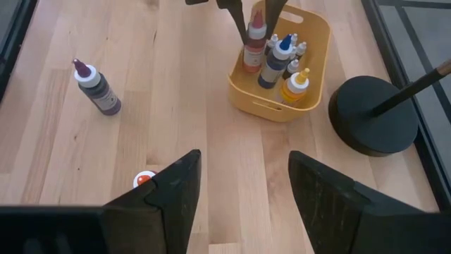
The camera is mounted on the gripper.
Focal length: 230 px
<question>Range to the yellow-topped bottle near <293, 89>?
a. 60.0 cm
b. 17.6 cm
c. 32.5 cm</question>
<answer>c</answer>
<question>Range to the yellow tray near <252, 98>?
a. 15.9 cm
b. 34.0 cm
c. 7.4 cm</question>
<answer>b</answer>
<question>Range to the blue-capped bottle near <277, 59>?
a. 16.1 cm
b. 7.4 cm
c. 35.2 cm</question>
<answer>c</answer>
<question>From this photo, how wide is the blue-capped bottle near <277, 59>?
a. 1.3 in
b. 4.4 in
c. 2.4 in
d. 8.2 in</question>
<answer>a</answer>
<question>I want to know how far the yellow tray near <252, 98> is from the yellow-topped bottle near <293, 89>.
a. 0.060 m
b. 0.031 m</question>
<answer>a</answer>
